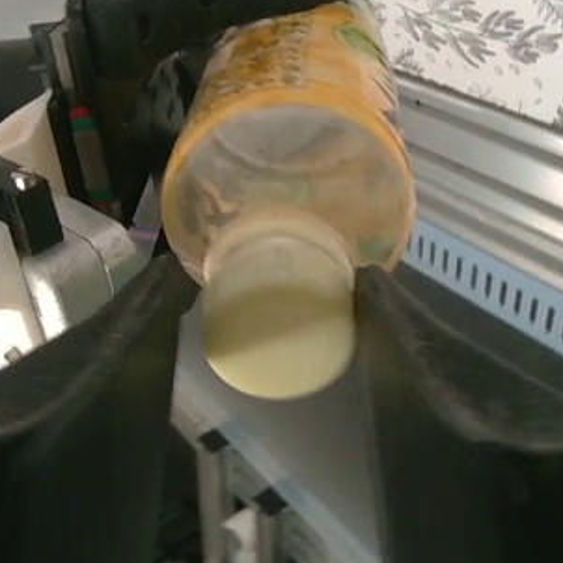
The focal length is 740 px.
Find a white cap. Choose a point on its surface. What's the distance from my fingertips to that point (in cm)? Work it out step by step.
Where the fingertips would meet: pixel (265, 274), depth ≈ 14.9 cm
White cap: pixel (276, 299), depth ≈ 13.7 cm
Forward = object depth - fingertip depth = 13.7 - 14.9 = -1.2 cm
Right of the fingertips ≈ 0.2 cm
Down from the fingertips ≈ 0.3 cm
Distance = sqrt(forward^2 + right^2 + down^2) = sqrt((-1.2)^2 + 0.2^2 + 0.3^2) = 1.3 cm
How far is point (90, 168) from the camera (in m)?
0.207
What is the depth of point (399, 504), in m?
0.091
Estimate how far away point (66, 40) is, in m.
0.195
